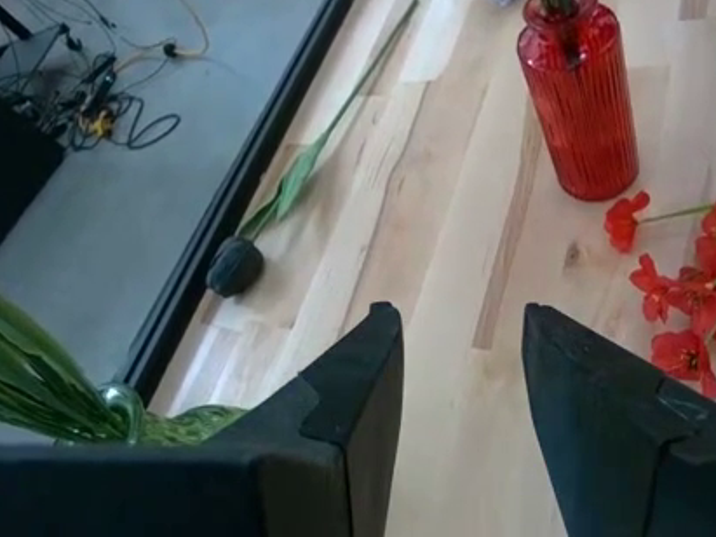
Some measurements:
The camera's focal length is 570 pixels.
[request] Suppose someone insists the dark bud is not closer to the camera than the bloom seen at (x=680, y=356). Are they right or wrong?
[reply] right
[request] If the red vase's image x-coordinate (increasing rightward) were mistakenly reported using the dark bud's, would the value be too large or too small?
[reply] too small
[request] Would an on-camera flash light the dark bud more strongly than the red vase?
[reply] no
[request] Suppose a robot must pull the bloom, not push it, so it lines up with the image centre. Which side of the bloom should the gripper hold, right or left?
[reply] left
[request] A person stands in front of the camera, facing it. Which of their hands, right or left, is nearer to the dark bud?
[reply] right
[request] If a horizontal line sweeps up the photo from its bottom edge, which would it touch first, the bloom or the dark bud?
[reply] the bloom
